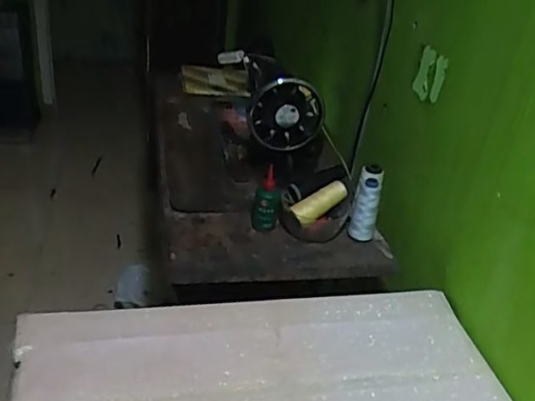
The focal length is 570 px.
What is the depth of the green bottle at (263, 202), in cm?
97.6
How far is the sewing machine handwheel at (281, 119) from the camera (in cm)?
103.2
